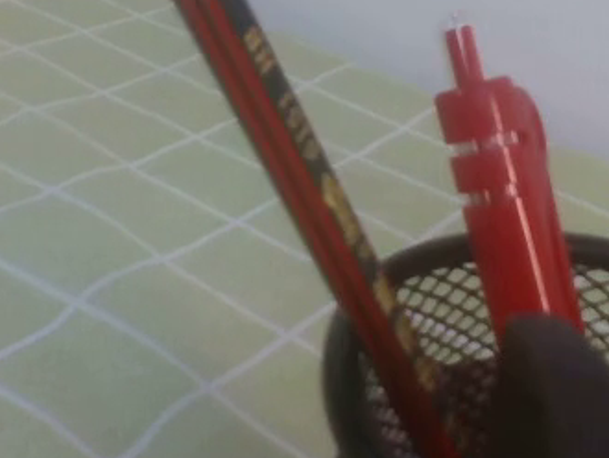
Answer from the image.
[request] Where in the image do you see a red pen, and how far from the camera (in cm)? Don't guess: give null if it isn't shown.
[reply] (510, 207), 16.1 cm
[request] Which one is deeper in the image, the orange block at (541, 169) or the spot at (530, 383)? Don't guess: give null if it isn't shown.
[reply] null
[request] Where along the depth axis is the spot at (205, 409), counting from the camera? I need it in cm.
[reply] 29.5 cm
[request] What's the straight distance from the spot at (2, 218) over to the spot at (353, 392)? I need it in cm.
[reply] 23.2 cm
